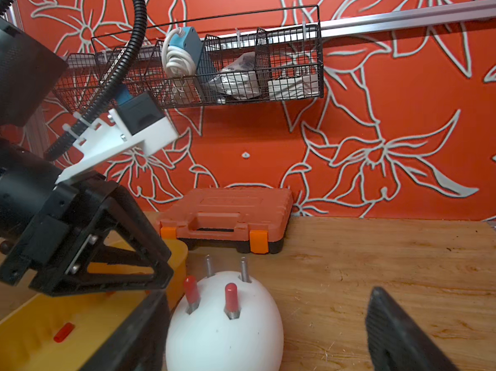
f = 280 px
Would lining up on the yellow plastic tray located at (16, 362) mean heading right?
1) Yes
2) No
2
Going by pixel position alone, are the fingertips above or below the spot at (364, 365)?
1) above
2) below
1
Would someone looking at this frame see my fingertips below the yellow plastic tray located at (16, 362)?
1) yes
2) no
2
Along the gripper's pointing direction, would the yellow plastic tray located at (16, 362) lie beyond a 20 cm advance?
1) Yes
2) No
2
